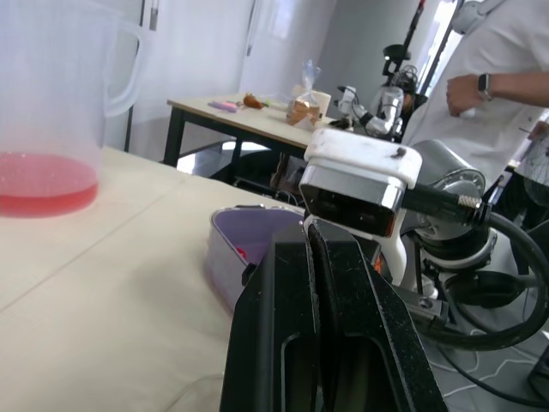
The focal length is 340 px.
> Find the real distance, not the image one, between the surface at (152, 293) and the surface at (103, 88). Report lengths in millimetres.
280 mm
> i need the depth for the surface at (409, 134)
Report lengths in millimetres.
1068 mm
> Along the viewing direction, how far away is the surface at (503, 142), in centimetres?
93.3 cm
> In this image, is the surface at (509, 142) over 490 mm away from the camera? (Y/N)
Y
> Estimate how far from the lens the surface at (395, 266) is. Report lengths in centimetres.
16.3 cm
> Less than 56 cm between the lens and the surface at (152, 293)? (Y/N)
Y
